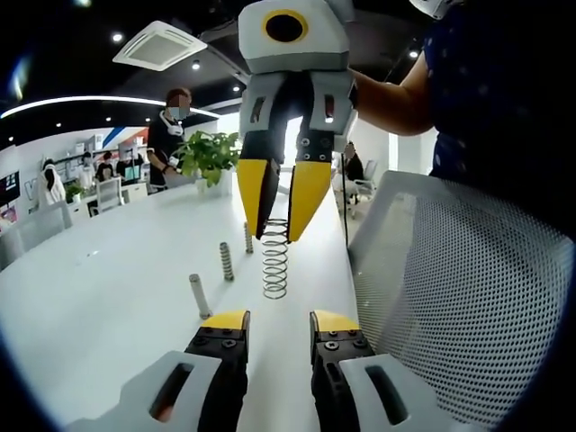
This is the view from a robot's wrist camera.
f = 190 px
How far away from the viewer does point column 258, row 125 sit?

Roughly 11.5 cm from the viewpoint.

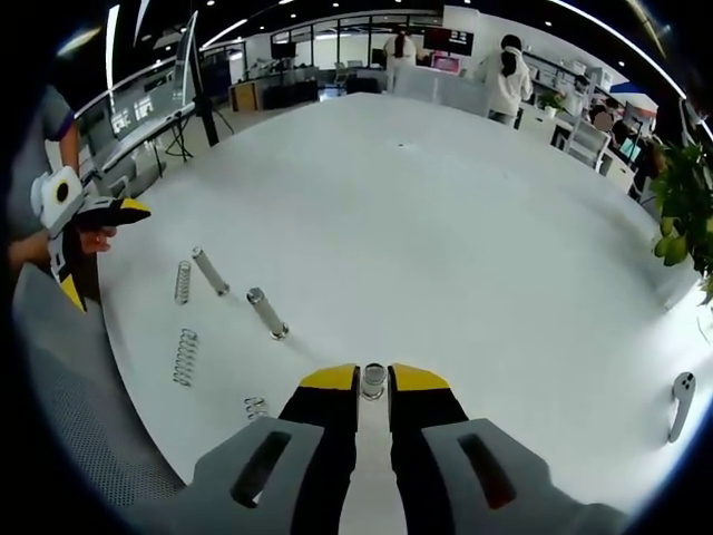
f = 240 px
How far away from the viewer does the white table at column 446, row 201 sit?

Roughly 31.4 cm from the viewpoint.

